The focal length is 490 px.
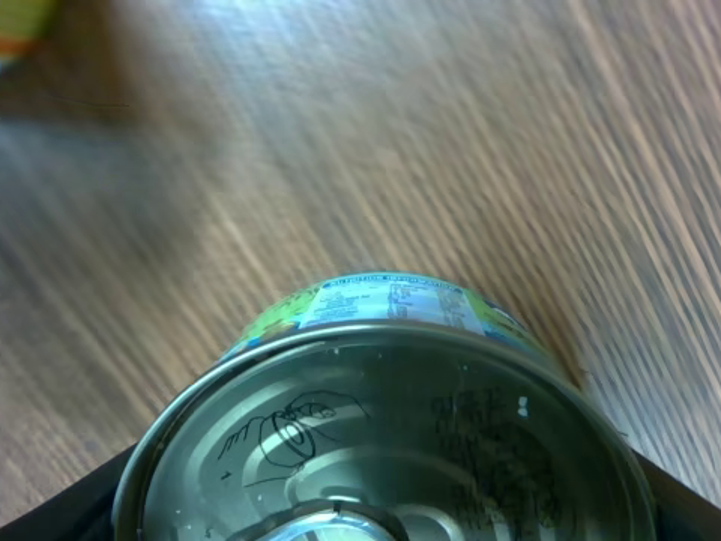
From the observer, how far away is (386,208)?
0.091 m

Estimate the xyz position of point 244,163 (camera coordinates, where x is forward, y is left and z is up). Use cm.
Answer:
(9.1, 2.1, 2.0)

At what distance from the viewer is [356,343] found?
0.065 m

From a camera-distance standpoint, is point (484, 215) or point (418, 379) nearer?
point (418, 379)

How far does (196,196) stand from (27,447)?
0.224 feet

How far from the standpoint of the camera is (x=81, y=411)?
105 mm

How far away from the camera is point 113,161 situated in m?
0.092

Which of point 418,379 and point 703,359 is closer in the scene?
point 418,379

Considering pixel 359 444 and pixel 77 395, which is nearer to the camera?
pixel 359 444

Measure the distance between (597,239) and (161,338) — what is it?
3.45 inches

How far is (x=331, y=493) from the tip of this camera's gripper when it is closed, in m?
0.028

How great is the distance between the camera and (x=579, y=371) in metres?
0.096

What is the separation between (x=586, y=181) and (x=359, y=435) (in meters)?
0.061

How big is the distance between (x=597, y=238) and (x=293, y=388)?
6.3 cm

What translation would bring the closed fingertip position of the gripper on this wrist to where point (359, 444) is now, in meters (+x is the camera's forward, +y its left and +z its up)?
(-0.028, 0.004, 0.011)

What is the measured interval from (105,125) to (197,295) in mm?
35

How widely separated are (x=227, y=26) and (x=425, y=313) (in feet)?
0.199

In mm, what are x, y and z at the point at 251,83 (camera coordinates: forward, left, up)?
(87, 19, 33)

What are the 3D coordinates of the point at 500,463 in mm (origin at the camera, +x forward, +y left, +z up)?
(67, -20, -27)

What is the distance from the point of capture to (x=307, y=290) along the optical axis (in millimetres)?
91

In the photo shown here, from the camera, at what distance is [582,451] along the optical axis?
0.067m

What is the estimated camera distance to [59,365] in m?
0.103

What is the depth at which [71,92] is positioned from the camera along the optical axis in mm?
90

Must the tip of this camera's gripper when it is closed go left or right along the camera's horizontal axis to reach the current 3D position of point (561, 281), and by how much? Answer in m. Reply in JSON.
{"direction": "right", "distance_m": 0.035}
